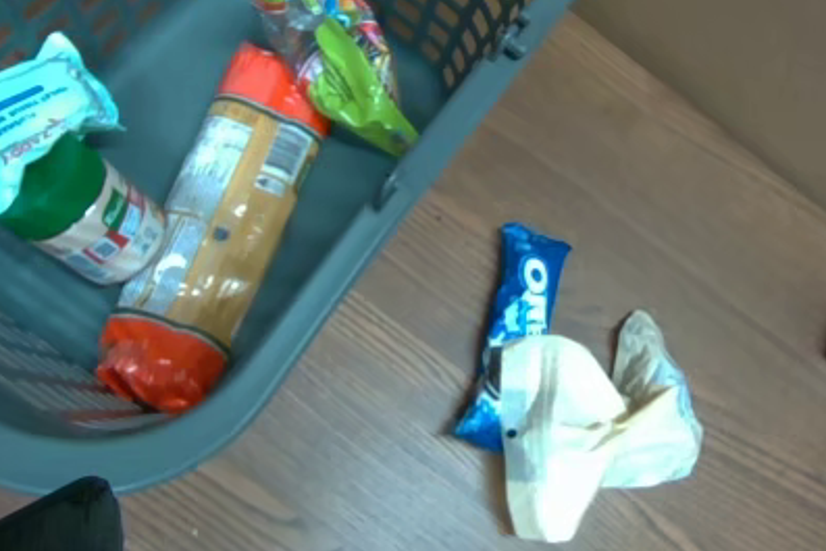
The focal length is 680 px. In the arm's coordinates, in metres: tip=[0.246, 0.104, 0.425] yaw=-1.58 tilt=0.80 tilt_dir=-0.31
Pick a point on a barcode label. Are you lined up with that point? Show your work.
Barcode label: at (286, 159)
Where the gripper would land if it went straight down: (287, 493)
Offset right in the image ≈ -0.024 m
Offset up in the image ≈ 0.239 m
Image right, in the arm's axes = (cos(yaw), sin(yaw)) = (cos(-1.58), sin(-1.58)) = (-0.009, -1.000)
Image up, in the arm's axes = (-sin(yaw), cos(yaw)) = (1.000, -0.009)
Move = offset right × image right + offset up × image up = -0.024 × (-0.009, -1.000) + 0.239 × (1.000, -0.009) = (0.239, 0.022) m
New position = tip + move = (0.246, 0.104) + (0.239, 0.022) = (0.485, 0.126) m
Distance to move = √(0.239² + 0.022²) = 0.240 m
Lined up (within 0.02 m)? 0.240 ≥ 0.02, so no
